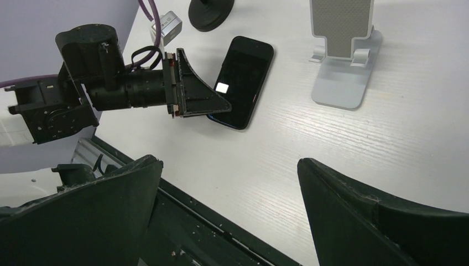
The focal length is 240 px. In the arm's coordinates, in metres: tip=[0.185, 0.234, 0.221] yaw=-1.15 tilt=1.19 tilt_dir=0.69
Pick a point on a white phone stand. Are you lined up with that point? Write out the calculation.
White phone stand: at (340, 16)
Where the gripper would land if lowered straight down: (317, 176)
Offset right in the picture ≈ 0.060 m
Offset up in the picture ≈ 0.164 m
Picture right, in the arm's axes = (cos(yaw), sin(yaw)) = (cos(-1.15), sin(-1.15)) = (0.408, -0.913)
Picture up, in the arm's axes = (-sin(yaw), cos(yaw)) = (0.913, 0.408)
Move = offset right × picture right + offset up × picture up = 0.060 × (0.408, -0.913) + 0.164 × (0.913, 0.408) = (0.174, 0.012) m
Goal = tip + move = (0.185, 0.234) + (0.174, 0.012) = (0.359, 0.246) m
Length of the move = √(0.174² + 0.012²) = 0.174 m
Lined up (within 0.02 m)? 0.174 ≥ 0.02, so no
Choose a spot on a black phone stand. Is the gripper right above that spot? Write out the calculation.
Black phone stand: at (209, 11)
Where the gripper would land if lowered straight down: (317, 176)
Offset right in the picture ≈ -0.182 m
Offset up in the picture ≈ 0.330 m
Picture right, in the arm's axes = (cos(yaw), sin(yaw)) = (cos(-1.15), sin(-1.15)) = (0.408, -0.913)
Picture up, in the arm's axes = (-sin(yaw), cos(yaw)) = (0.913, 0.408)
Move = offset right × picture right + offset up × picture up = -0.182 × (0.408, -0.913) + 0.330 × (0.913, 0.408) = (0.227, 0.301) m
Goal = tip + move = (0.185, 0.234) + (0.227, 0.301) = (0.412, 0.535) m
Length of the move = √(0.227² + 0.301²) = 0.377 m
Lined up (within 0.02 m)? 0.377 ≥ 0.02, so no
